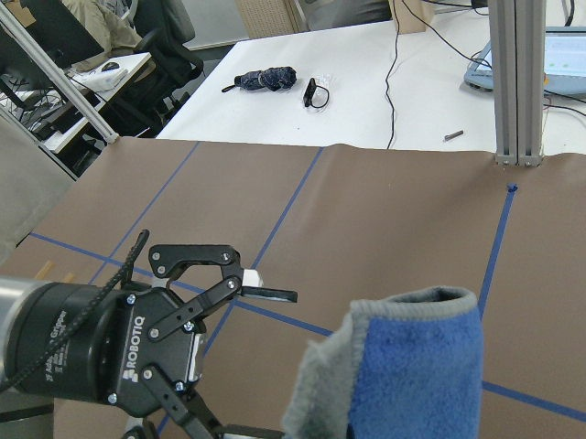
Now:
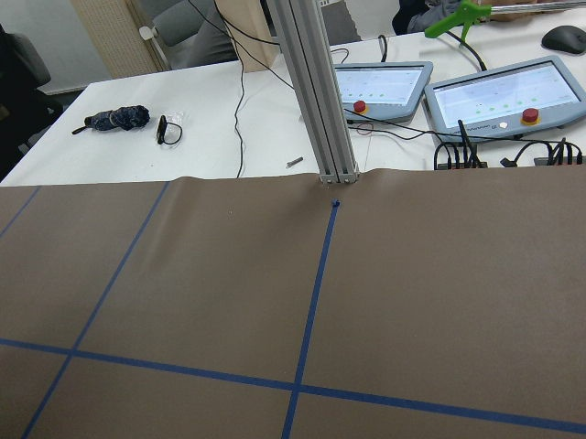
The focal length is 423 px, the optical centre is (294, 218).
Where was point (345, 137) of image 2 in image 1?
[540, 116]
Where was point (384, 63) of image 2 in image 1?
[569, 28]
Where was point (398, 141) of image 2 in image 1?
[583, 120]
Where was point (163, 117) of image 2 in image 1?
[312, 80]
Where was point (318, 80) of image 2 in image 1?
[525, 51]
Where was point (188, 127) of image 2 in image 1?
[335, 91]
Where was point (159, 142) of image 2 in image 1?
[306, 105]
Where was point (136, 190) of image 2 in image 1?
[290, 153]
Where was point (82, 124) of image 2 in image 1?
[232, 83]
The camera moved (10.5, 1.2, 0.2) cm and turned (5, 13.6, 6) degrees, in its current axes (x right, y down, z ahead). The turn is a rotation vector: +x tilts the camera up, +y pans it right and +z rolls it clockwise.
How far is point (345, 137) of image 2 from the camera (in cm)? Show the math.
In image 1: (540, 116)
Lens distortion: small
Corrected for the turn = (540, 116) rotated by (-5, -13.6, -6) degrees = (409, 145)
Disparity in x = 409 - 345 = 64 px
Pixels from centre = 409 - 294 = 115 px
Depth = (focal length * move right - pixels from centre * move ahead) / disparity = (423 * 10.5 - 115 * 0.2) / 64 = (4441.5 - 23) / 64 = 4418.5 / 64 = 69.0 cm
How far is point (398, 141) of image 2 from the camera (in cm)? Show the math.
In image 1: (583, 120)
Lens distortion: small
Corrected for the turn = (583, 120) rotated by (-5, -13.6, -6) degrees = (443, 146)
Disparity in x = 443 - 398 = 45 px
Pixels from centre = 443 - 294 = 149 px
Depth = (focal length * move right - pixels from centre * move ahead) / disparity = (423 * 10.5 - 149 * 0.2) / 45 = (4441.5 - 29.8) / 45 = 4411.7 / 45 = 98.0 cm
